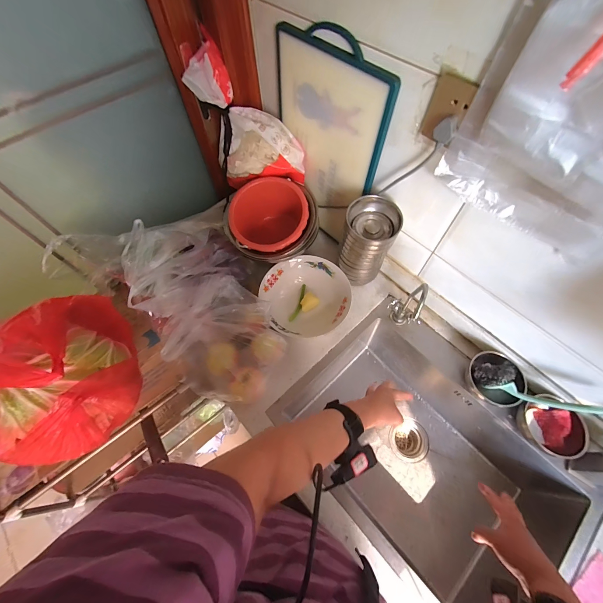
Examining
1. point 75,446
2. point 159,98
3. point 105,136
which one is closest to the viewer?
point 75,446

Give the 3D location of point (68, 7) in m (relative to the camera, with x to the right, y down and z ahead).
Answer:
(-0.834, -1.051, 0.997)

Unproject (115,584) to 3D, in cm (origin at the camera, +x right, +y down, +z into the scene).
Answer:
(-9.4, 14.4, 14.2)

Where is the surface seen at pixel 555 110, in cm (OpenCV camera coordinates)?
(29.1, -21.9, 32.0)

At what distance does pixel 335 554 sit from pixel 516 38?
66.6 cm

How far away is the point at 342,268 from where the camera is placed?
719mm

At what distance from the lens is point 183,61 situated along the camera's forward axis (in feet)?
1.966

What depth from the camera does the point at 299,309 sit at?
74.2 cm

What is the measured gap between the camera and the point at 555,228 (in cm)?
40.4

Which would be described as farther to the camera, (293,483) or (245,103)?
(245,103)

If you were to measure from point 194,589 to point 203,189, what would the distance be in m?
1.106

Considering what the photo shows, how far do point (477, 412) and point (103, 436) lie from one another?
826 millimetres

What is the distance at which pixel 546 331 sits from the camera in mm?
539

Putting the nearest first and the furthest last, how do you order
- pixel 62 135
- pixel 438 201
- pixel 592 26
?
pixel 592 26
pixel 438 201
pixel 62 135

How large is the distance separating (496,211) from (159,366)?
28.41 inches

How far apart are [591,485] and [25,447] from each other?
0.995 meters

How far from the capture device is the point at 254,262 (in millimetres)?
808

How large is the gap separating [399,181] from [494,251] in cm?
22.2

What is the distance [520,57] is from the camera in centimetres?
31.2

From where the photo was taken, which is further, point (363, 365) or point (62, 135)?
point (363, 365)

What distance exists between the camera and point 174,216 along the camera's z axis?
102.1 centimetres

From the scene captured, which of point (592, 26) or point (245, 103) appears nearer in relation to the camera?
point (592, 26)

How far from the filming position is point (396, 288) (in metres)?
0.778
